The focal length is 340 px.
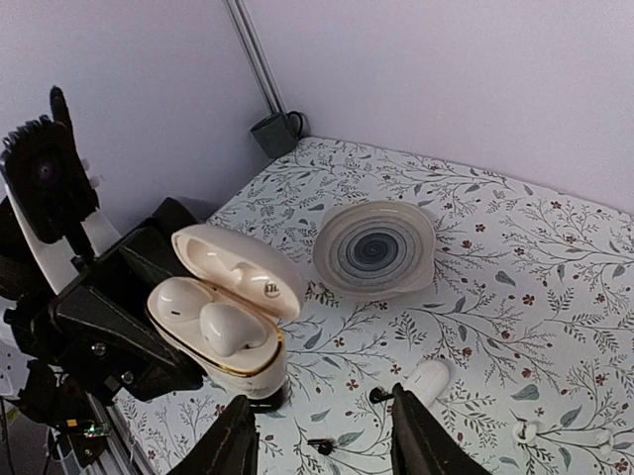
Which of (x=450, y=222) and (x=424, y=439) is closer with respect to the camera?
(x=424, y=439)

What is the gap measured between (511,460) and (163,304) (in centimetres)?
35.8

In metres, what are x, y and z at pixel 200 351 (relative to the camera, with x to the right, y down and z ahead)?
(-0.034, 0.034, 0.090)

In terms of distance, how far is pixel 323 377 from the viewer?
0.391m

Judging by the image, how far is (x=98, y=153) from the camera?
54.6cm

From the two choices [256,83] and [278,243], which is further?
[256,83]

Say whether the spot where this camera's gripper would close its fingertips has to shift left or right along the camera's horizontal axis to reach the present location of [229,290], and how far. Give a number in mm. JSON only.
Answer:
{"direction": "left", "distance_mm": 30}

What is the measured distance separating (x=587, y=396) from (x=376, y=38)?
2.020ft

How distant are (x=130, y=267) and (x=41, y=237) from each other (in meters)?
0.049

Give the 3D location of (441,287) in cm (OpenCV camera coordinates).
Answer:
(16.5, 6.9, 42.8)

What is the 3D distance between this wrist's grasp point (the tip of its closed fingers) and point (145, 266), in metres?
0.099

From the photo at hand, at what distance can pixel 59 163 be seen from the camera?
11.8 centimetres

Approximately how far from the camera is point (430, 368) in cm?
33.7

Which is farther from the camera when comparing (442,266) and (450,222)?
(450,222)

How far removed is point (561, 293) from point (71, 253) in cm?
50.0

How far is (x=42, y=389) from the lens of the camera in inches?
13.45

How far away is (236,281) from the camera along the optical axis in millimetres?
103

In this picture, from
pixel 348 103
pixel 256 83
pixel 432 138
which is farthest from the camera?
pixel 256 83

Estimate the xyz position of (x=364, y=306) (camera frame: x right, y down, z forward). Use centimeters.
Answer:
(6.2, 9.5, 44.6)

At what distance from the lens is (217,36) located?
64.3 centimetres

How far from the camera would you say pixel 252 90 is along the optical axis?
2.503ft

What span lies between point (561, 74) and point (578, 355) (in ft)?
1.220

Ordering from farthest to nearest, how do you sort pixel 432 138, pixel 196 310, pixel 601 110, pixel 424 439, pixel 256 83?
pixel 256 83, pixel 432 138, pixel 601 110, pixel 196 310, pixel 424 439

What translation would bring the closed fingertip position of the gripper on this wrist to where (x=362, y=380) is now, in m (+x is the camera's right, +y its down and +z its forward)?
(0.051, 0.119, 0.280)

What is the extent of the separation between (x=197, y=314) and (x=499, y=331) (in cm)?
37.9

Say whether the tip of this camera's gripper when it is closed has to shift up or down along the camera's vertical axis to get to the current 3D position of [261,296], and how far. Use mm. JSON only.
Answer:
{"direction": "up", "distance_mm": 34}

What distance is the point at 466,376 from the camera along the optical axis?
0.336 m
